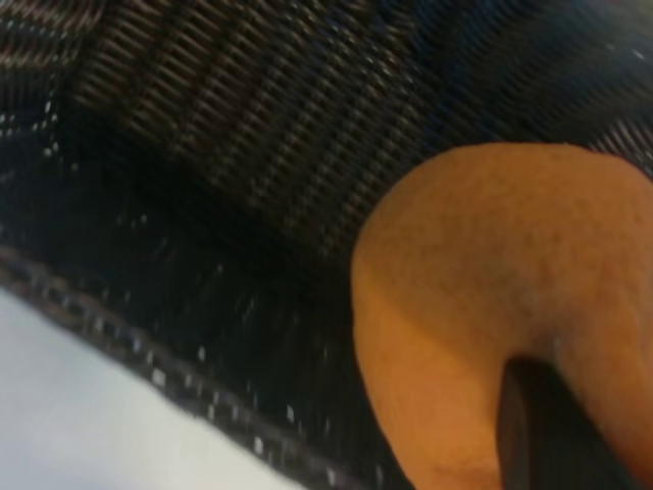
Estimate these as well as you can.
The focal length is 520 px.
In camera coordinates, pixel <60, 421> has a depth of 242 mm.
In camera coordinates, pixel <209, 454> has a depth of 244 mm.
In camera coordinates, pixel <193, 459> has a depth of 245 mm.
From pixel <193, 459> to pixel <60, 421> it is 63 mm.
